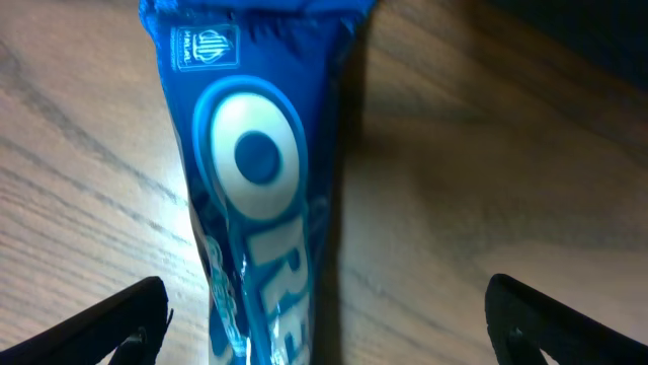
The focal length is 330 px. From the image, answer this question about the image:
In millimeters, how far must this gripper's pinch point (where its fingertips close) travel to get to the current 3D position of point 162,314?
47

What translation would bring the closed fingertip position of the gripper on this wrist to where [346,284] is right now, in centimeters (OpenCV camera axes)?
(1.0, 0.5, 3.4)

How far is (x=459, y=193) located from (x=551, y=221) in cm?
3.5

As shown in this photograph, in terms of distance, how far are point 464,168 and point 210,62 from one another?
8.8 cm

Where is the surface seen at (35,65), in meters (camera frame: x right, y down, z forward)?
(-0.101, -0.041, 0.115)

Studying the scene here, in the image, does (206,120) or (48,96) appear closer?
(206,120)

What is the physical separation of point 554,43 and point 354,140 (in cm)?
7.0

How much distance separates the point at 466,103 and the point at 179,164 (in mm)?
103

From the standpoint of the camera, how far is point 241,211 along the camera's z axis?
7.7 centimetres

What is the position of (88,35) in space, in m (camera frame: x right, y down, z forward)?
(-0.080, -0.050, 0.111)

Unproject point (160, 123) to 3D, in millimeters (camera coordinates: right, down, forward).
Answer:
(-57, -21, 117)

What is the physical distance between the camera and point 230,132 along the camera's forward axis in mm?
75

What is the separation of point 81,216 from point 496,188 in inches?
6.19

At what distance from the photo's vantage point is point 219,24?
7.3 cm

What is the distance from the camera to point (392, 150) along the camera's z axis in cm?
11.4

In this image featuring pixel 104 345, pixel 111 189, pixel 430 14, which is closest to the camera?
pixel 104 345

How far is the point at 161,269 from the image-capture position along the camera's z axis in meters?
0.132

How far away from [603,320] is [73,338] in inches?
6.67

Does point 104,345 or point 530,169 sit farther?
point 530,169

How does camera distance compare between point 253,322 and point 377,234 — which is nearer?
point 253,322

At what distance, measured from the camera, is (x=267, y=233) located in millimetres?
79

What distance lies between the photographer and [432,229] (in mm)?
120

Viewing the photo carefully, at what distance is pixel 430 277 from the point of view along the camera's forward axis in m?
0.125

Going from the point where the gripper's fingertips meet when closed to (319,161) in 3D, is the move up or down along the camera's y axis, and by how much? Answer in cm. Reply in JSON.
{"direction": "up", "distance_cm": 4.0}

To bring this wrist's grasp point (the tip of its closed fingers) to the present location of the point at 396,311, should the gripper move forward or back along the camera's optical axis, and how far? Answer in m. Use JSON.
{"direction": "forward", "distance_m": 0.035}

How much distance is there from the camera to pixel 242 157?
0.075m

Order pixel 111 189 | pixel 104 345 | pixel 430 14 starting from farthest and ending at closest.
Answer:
pixel 111 189
pixel 430 14
pixel 104 345
